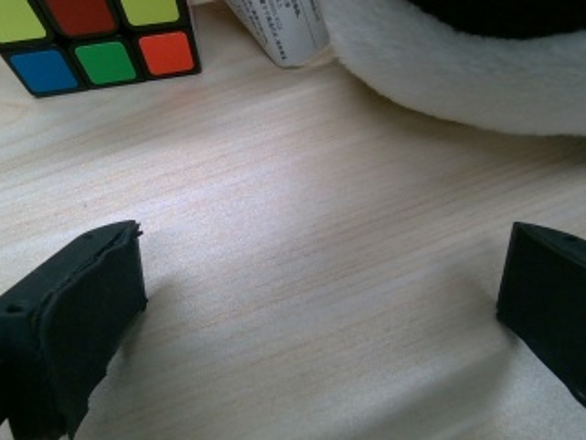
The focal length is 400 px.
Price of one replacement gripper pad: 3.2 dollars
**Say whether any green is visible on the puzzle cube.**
Yes, there is green.

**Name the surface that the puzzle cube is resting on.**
A pale wood-grain surface.

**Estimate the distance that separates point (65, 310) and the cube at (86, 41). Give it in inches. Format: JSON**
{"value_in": 3.5}

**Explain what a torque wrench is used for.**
A torque wrench is used to tighten a bolt or nut to a specific torque.

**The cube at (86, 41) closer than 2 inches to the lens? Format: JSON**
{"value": false}

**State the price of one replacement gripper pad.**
One replacement gripper pad costs 3.2 dollars.

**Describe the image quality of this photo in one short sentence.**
The photo is a little soft and grainy, but the main shapes are clear.

